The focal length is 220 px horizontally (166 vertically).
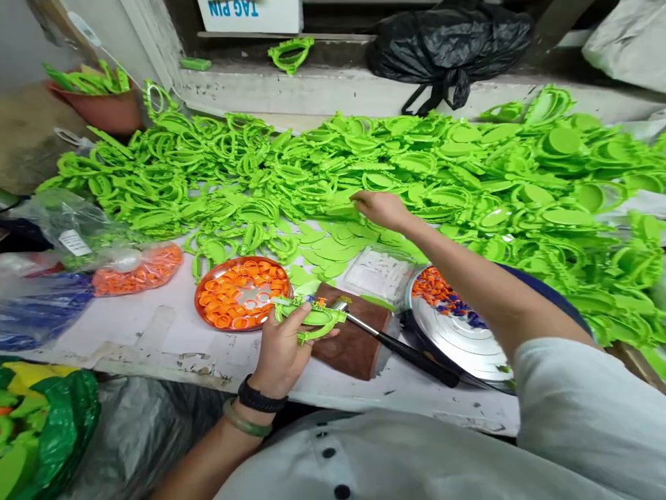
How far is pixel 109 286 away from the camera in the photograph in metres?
0.340

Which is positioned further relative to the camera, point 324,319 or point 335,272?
point 335,272

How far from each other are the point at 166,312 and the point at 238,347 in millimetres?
167

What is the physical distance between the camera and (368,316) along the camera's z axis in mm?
380

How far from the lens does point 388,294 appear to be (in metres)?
0.439

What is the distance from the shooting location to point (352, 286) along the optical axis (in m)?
0.437

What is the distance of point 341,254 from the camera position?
48.2 cm

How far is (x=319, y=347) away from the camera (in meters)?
0.345

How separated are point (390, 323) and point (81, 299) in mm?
575

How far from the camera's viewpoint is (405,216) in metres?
0.376

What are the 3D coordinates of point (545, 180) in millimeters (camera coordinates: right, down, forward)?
(471, -208, 558)

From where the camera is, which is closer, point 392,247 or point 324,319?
point 324,319

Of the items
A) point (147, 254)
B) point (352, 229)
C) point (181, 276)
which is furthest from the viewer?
point (352, 229)

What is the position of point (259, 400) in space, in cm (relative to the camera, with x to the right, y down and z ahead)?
(-8.1, 21.8, 22.8)

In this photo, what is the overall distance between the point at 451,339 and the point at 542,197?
42.2 centimetres

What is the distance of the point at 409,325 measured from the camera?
39.3 cm

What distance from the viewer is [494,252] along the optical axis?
53.7cm

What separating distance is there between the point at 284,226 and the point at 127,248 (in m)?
0.324

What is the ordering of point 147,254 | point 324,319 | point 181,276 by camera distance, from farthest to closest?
1. point 181,276
2. point 147,254
3. point 324,319

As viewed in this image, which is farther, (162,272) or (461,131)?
(461,131)

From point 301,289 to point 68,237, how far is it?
449mm

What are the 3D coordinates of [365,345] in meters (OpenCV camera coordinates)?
(0.049, 0.199, 0.352)

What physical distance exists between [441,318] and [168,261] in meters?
0.555
